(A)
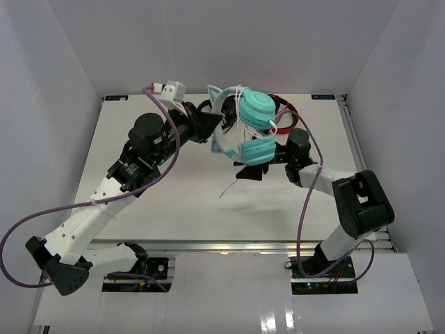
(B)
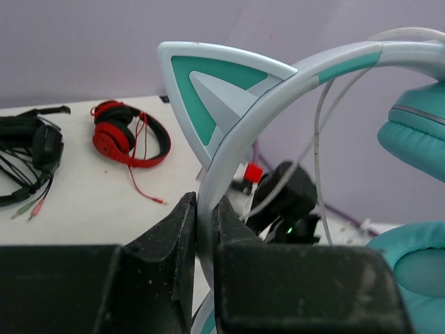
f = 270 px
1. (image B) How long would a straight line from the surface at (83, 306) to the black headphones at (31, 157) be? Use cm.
60.8 cm
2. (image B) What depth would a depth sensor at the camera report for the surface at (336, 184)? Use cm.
73.8 cm
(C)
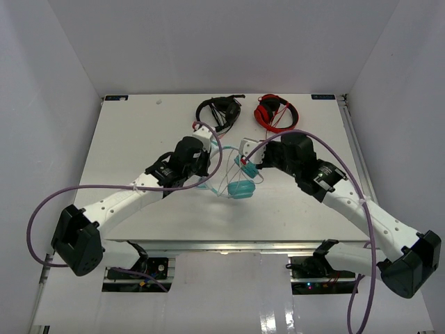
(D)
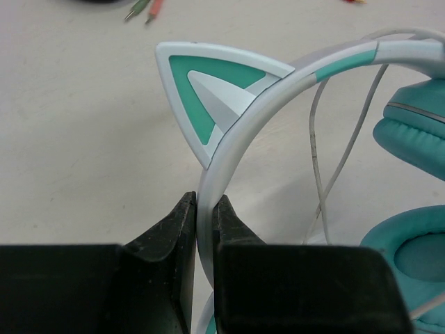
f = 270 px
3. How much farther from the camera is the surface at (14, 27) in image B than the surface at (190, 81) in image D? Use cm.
37.6 cm
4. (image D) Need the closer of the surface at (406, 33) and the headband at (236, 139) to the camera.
the headband at (236, 139)
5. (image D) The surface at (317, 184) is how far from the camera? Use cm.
30.7 cm
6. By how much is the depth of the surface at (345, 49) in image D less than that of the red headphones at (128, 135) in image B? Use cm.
49.7 cm
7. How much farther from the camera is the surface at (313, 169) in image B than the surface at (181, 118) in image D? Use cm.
65.8 cm
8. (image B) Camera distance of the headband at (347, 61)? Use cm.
10.1 cm
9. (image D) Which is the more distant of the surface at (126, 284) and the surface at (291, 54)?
the surface at (291, 54)
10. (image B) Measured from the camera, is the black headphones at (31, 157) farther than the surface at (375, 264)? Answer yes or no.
yes
